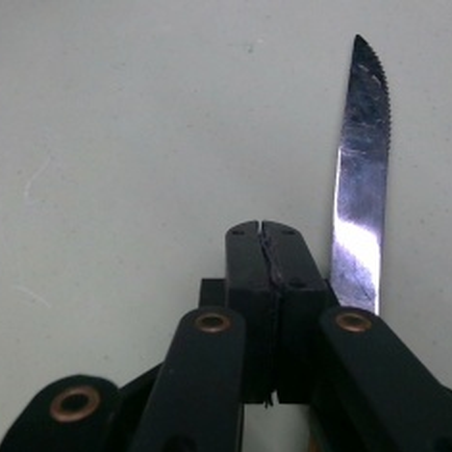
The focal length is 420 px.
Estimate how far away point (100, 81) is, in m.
0.160
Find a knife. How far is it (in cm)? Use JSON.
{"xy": [364, 125], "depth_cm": 13.8}
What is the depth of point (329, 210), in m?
0.126
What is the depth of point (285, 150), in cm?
13.7
